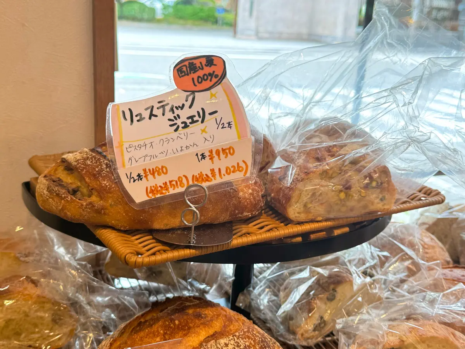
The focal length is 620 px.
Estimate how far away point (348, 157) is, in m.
0.604
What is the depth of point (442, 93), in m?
0.613
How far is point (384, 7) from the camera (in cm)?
68.0
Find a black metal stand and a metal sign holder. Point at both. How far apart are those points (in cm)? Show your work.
Black metal stand: pixel (234, 254), depth ≈ 55.4 cm
Metal sign holder: pixel (193, 208), depth ≈ 52.3 cm
Offset across the image ≈ 5.5 cm
Depth offset = 55.4 - 52.3 = 3.1 cm
Distance = √(offset across the image² + depth offset²) = √(5.5² + 3.1²) = 6.3 cm
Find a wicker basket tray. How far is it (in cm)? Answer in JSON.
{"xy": [242, 233], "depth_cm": 55.7}
